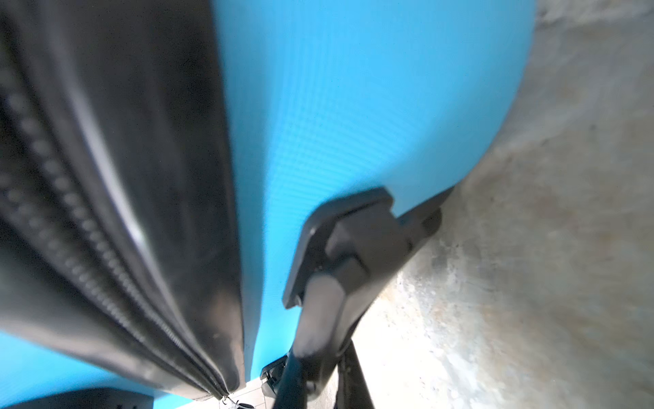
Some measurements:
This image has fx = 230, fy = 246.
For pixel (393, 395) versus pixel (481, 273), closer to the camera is pixel (481, 273).
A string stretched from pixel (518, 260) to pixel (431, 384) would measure 78 mm.
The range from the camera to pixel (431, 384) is 117 mm.
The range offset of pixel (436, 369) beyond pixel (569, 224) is 49 mm.
